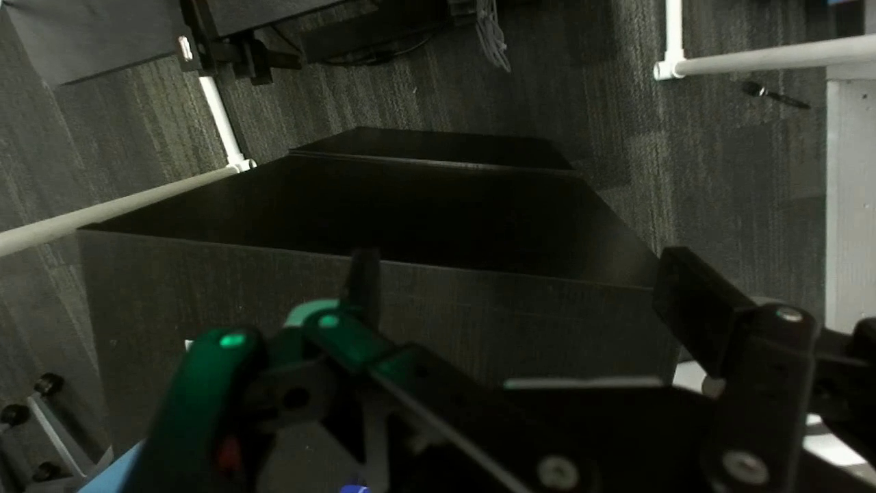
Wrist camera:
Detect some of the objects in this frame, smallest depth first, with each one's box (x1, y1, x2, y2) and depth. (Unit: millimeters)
black metal bracket: [166, 0, 302, 85], 412 mm
white pvc pipe: [673, 34, 876, 77], 656 mm
white pvc pipe: [0, 166, 240, 257], 763 mm
white cable bundle: [476, 0, 511, 73], 768 mm
black pen: [742, 81, 811, 109], 1227 mm
white panel: [825, 80, 876, 333], 1359 mm
white pvc pipe: [199, 76, 245, 164], 1368 mm

